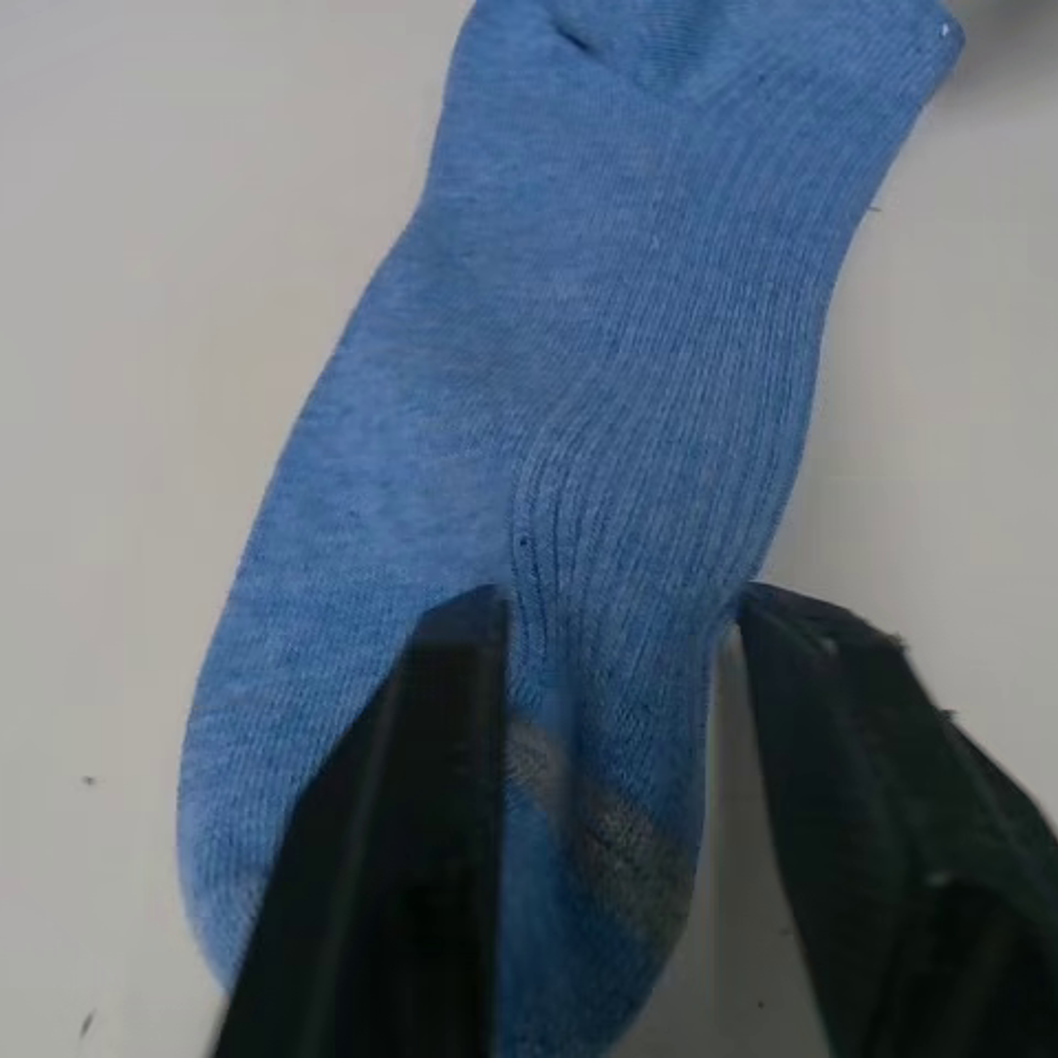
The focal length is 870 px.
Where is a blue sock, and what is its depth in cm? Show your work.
Pixel: (558, 408)
Edge pixels: (307, 406), (763, 550)
Size in pixels = √((763 − 307)² + (550 − 406)²) = 478 px
Actual size ≈ 6.5 cm
Distance from the camera = focal length × actual size / size in pixels = 870 × 6.5 / 478 = 11.8 cm
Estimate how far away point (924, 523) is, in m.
0.114
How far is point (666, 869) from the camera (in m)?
0.086
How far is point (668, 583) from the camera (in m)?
0.099
